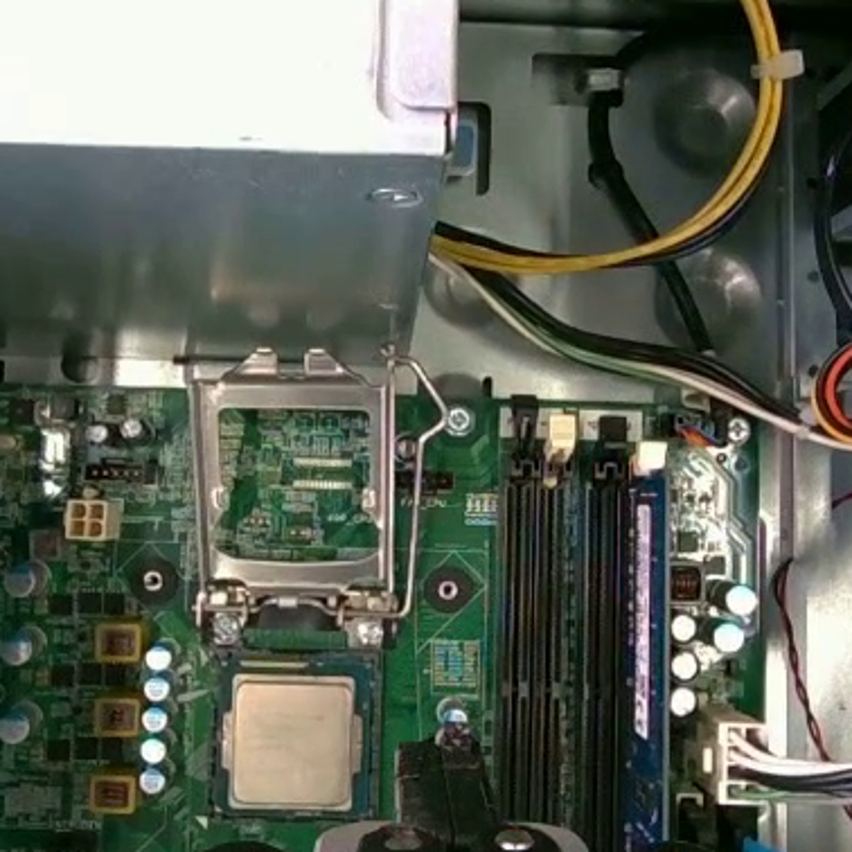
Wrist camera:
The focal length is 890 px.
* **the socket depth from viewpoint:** 0.222 m
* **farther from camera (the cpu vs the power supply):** The cpu
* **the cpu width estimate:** 0.032 m
